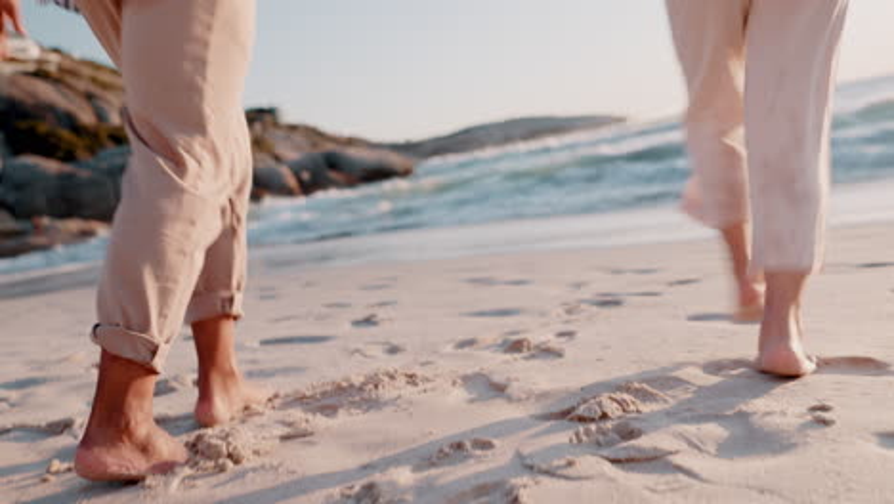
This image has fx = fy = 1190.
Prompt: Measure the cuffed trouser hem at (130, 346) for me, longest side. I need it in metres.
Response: 0.14 m

